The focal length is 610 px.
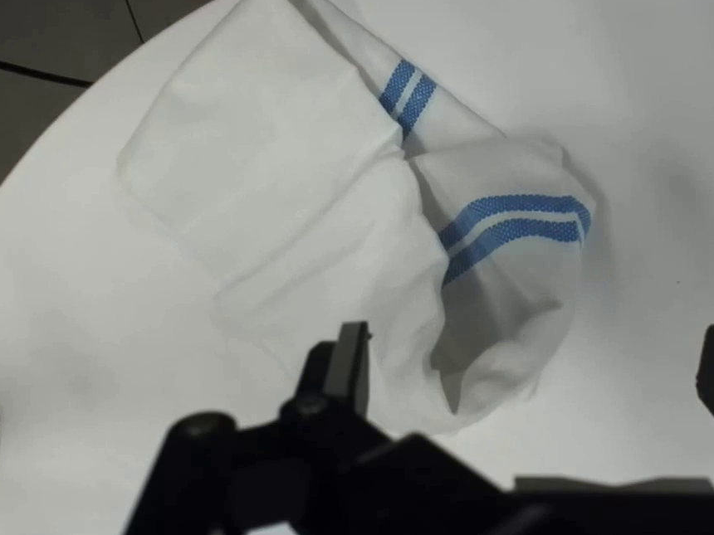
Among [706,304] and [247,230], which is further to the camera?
[247,230]

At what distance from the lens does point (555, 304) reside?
0.251 m

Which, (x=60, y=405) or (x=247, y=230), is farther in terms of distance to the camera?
(x=60, y=405)

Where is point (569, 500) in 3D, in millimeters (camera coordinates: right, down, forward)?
(33, 36, 90)

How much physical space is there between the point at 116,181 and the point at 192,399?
143 millimetres

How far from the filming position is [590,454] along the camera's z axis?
32.1 cm

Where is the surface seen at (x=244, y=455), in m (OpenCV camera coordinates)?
(-0.019, 0.033, 0.108)

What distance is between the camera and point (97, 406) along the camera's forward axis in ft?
1.374

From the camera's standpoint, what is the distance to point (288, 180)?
13.79 inches

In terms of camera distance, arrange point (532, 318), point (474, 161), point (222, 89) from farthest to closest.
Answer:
1. point (222, 89)
2. point (474, 161)
3. point (532, 318)

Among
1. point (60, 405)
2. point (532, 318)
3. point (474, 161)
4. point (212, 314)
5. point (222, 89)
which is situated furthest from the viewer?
point (60, 405)

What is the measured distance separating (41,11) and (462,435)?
1277mm

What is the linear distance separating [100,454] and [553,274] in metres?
0.328

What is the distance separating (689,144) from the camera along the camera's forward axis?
0.938 ft

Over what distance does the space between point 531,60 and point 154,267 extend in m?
0.254

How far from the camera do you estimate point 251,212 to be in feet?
1.188

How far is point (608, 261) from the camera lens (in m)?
0.304

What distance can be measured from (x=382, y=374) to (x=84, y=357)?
0.765 feet

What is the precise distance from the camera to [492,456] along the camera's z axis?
1.112 feet

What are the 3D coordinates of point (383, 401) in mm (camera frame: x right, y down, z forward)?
(13, 62, 283)

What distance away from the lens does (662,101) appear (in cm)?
28.7

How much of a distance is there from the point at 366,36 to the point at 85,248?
22.3cm

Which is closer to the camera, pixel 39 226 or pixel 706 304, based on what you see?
pixel 706 304
